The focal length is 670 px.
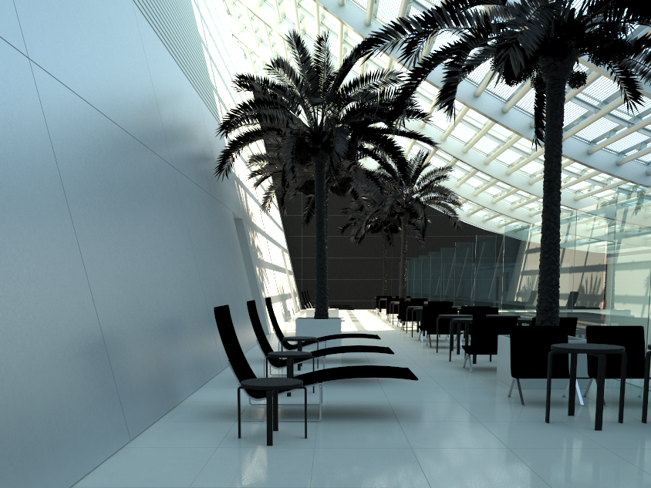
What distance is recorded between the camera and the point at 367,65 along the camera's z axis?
26094mm

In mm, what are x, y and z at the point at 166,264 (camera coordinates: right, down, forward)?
(-2051, 263, 8776)

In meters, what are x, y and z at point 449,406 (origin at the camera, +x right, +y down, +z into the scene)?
(1.41, 1.82, 7.43)

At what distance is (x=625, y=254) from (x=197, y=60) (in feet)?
39.9

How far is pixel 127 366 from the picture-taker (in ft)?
20.3

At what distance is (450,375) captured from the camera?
33.1 feet

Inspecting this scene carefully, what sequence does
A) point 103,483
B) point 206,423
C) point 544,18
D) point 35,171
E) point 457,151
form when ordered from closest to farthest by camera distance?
point 103,483 → point 35,171 → point 206,423 → point 544,18 → point 457,151

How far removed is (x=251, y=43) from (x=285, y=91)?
1933 cm

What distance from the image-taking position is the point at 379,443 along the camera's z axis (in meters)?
5.63

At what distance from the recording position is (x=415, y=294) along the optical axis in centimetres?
3150

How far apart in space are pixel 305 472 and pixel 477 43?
624cm

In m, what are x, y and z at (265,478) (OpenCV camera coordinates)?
(-0.43, 1.64, 4.56)

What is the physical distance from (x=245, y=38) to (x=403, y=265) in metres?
13.6

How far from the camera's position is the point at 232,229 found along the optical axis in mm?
16410

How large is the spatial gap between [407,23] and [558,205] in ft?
10.3

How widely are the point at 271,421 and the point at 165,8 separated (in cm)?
1100

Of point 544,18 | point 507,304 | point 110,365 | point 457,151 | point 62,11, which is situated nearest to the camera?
point 110,365

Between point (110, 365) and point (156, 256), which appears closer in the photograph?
point (110, 365)

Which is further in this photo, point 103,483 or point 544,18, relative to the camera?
point 544,18

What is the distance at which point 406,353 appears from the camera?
13.5 m

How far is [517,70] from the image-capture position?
7.98m

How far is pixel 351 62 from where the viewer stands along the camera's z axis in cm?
1508

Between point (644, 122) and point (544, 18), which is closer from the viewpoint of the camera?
point (544, 18)
